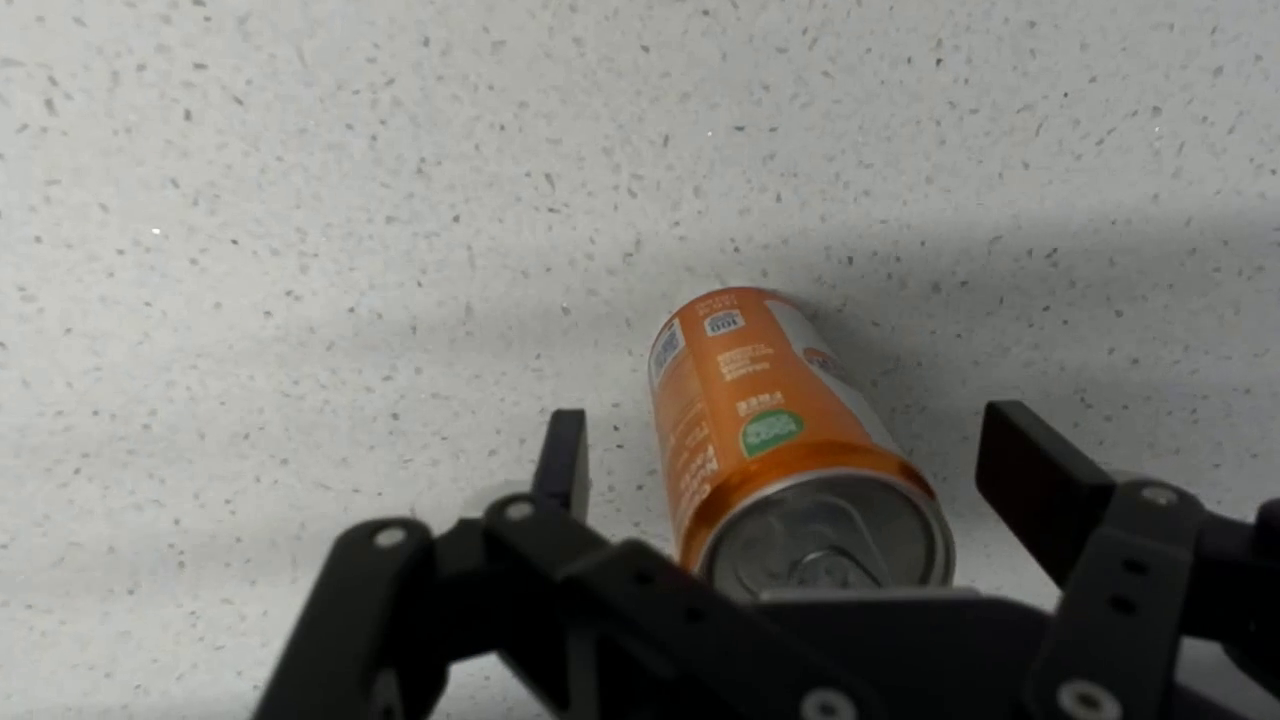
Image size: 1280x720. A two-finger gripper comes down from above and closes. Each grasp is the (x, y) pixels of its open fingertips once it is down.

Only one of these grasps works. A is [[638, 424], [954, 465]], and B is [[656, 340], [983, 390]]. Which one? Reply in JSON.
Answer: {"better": "A", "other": "slips"}

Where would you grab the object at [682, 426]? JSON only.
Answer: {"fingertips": [[625, 431], [959, 478]]}

